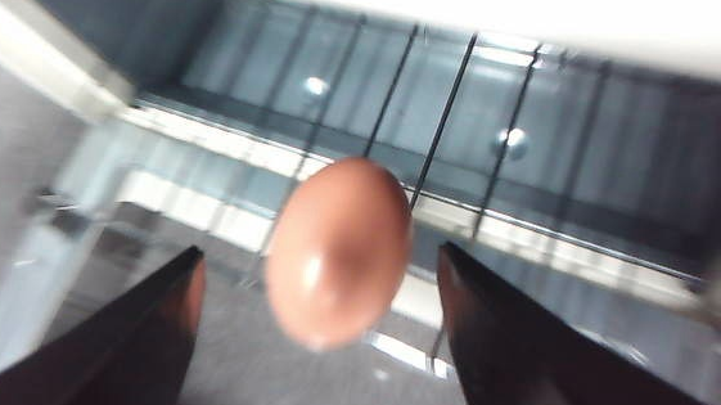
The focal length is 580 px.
What lateral offset separates the egg from the gripper's fingertips? Tell me briefly. -> About 0.005 m right, I think.
Project the fingertip-to-egg vector onto the approach axis: how long is it? Answer in a sentence. -> I'd say 0.046 m.
